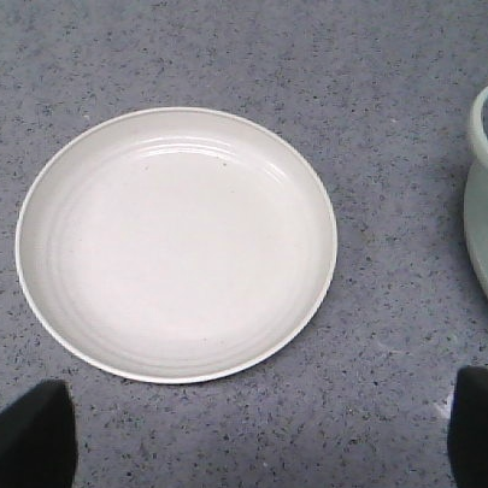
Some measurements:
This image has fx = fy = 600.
Q1. check: width of the white plate < 10 in? Answer in JSON.
A1. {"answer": true}

Q2. Camera distance of the white plate? Report lengths in inches. Answer in JSON.
A2. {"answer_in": 15.4}

